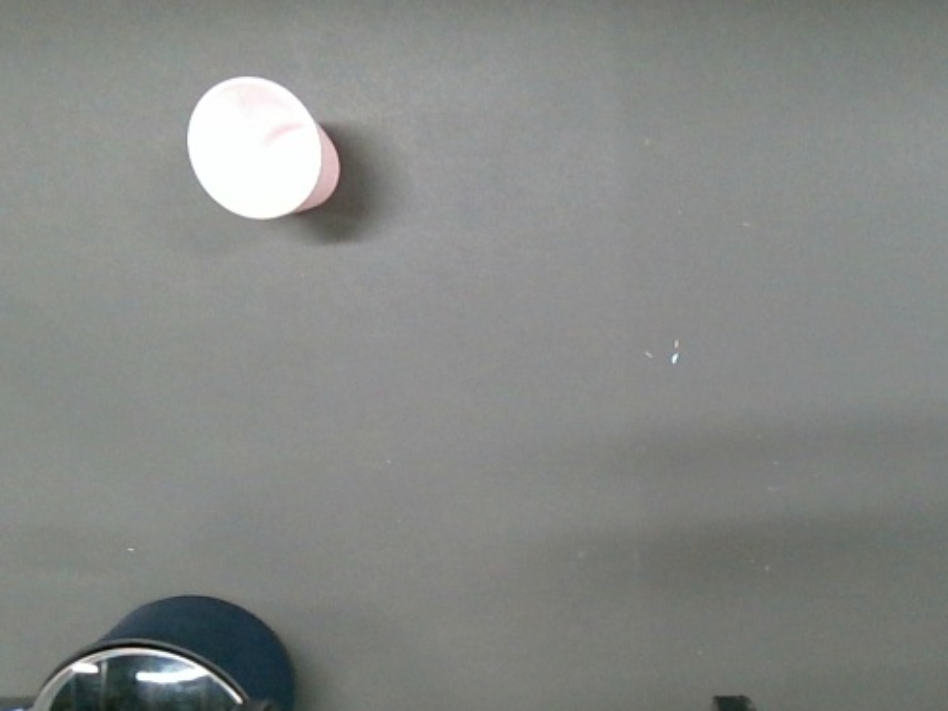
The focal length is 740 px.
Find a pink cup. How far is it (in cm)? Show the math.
Position in the image: (264, 161)
Endpoints: (209, 92), (305, 209)
Apparent size = √((305 - 209)² + (209 - 92)²) = 151 px
Actual size ≈ 8.3 cm
Distance from the camera = focal length × actual size / apparent size = 740 × 8.3 / 151 = 40.7 cm
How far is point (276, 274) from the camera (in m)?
0.521
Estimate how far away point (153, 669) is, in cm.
53.1
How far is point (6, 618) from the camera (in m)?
0.594
